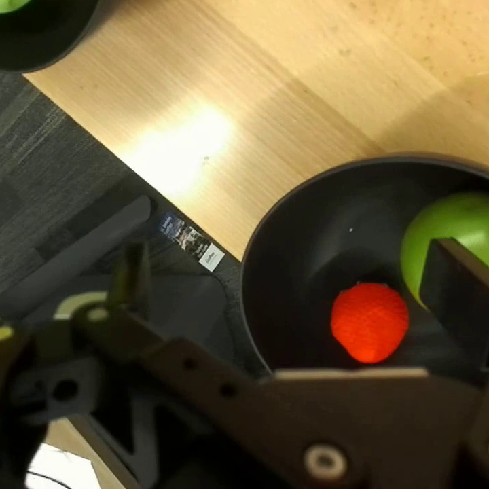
Stitching this image onto the right end of a panorama, would the green fruit seen at column 478, row 218 sit nearer the stitch line than the far edge?
(A) yes
(B) no
B
Shove the green fruit seen at column 478, row 218 toward the red fruit seen at column 369, row 308: does it go left or right in this picture?
(A) left
(B) right
A
If the black bowl seen at column 324, row 245 were pushed a little toward the right edge of the frame, would it get farther from the centre?
(A) yes
(B) no
A
To get rid of the red fruit seen at column 369, row 308 with a single half-width crop, which side should I cut away, left or right?
(A) left
(B) right
B
Would the black bowl seen at column 324, row 245 mostly fit inside a crop of the image's right half?
(A) no
(B) yes
B
For a loop over y counting down from height-1 in top-left-origin pixel coordinates, which is reached first, the red fruit seen at column 369, row 308 or the green fruit seen at column 478, row 218?
(A) the red fruit
(B) the green fruit
A
